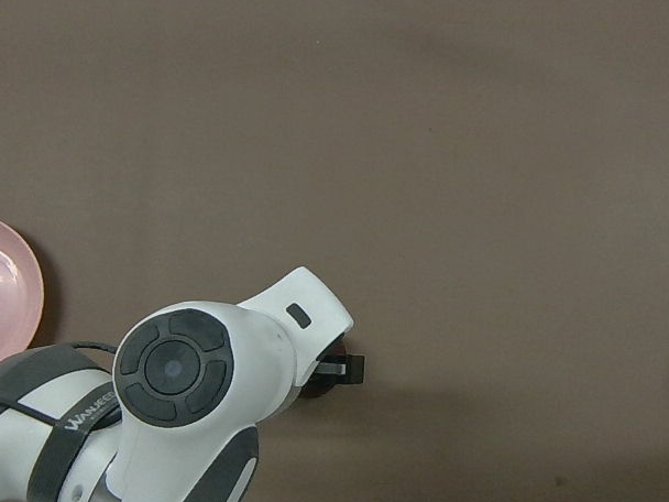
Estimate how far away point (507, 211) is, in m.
0.890
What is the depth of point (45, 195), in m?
0.886
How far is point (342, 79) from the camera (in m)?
0.915
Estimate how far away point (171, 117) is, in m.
0.899
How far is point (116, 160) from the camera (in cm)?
89.0
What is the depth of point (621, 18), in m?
0.928
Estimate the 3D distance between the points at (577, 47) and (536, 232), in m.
0.236
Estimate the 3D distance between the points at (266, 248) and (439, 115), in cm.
26.0
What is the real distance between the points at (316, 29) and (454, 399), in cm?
47.8
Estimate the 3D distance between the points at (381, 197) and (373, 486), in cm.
33.2
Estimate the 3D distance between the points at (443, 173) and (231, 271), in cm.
27.5
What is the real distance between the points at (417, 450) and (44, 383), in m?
0.451
